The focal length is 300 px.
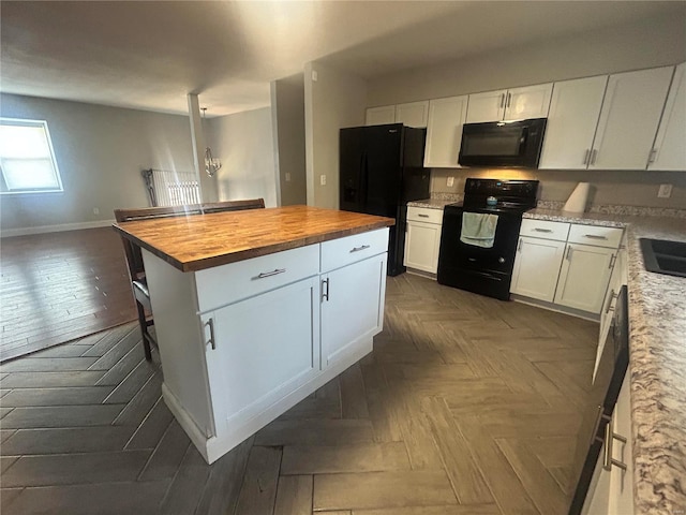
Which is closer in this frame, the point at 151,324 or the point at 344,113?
the point at 151,324

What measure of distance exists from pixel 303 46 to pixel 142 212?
2260mm

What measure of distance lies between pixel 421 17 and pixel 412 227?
1.92m

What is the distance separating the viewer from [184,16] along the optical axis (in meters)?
2.42

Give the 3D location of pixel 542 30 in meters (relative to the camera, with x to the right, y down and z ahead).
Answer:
(1.72, -1.95, 2.59)

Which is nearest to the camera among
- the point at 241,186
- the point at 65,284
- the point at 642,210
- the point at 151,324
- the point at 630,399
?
the point at 630,399

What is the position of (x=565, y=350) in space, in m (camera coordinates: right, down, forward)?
(1.62, 0.67, 2.19)

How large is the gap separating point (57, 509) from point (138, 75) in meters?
4.75

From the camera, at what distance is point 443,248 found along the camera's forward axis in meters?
3.26

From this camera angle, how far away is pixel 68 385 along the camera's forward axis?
70.3 inches

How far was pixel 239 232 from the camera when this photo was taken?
1.46 m

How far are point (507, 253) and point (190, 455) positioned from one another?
2.86 m

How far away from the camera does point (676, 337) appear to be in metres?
0.72

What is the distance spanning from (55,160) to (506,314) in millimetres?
7885

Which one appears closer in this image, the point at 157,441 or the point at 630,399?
the point at 630,399

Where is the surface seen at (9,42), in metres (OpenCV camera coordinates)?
(-3.27, -2.11, 2.95)

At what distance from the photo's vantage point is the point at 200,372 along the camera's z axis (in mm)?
1249

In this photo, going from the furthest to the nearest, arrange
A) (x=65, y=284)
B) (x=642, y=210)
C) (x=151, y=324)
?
(x=65, y=284) > (x=642, y=210) > (x=151, y=324)

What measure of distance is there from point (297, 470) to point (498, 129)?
3.19 metres

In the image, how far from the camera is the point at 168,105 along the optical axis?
603cm

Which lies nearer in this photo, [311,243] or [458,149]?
[311,243]

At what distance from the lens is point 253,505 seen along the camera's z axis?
1179 mm

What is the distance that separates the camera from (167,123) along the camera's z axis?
6.95 metres
